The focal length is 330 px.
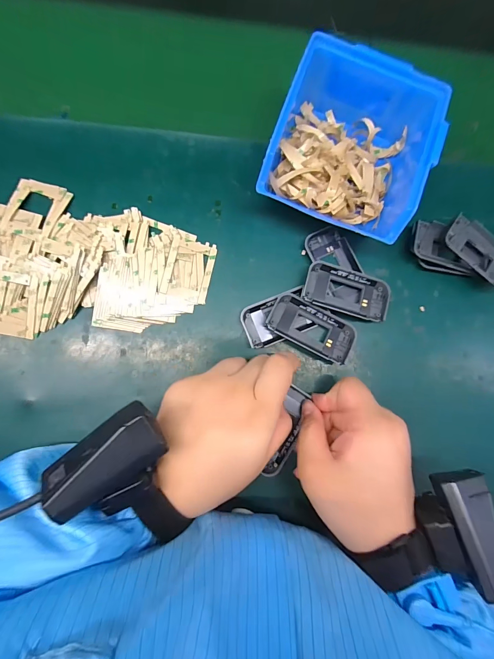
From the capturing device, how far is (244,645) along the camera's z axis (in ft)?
0.56

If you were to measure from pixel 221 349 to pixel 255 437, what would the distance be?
9.1cm

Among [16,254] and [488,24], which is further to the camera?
[488,24]

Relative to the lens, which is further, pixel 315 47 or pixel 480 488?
pixel 315 47

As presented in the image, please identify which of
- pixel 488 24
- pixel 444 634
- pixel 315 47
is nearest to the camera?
pixel 444 634

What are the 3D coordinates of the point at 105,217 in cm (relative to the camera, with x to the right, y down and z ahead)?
(-12.2, -9.7, 28.2)

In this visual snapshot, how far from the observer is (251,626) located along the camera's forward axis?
17.9cm

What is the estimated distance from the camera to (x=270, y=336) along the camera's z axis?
0.29 metres

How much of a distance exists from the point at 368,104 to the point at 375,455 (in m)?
0.30

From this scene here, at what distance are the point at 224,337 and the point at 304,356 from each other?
0.238 feet

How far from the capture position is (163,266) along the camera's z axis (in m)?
0.28

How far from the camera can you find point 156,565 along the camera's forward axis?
0.18 metres

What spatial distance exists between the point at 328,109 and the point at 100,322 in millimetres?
287

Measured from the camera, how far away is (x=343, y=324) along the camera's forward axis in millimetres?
285

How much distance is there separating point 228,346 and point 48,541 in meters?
0.17

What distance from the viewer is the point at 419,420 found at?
29.6 centimetres

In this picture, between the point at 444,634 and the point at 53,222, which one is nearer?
the point at 444,634

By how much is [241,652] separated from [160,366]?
188mm

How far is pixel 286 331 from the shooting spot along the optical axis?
281 mm

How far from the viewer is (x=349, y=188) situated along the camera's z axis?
0.30m

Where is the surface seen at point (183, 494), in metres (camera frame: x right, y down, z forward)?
(-0.041, 0.106, 0.211)

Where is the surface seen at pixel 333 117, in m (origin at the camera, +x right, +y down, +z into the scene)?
(0.082, -0.201, 0.309)

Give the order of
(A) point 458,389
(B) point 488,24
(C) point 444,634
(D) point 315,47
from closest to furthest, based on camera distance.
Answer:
(C) point 444,634
(D) point 315,47
(A) point 458,389
(B) point 488,24
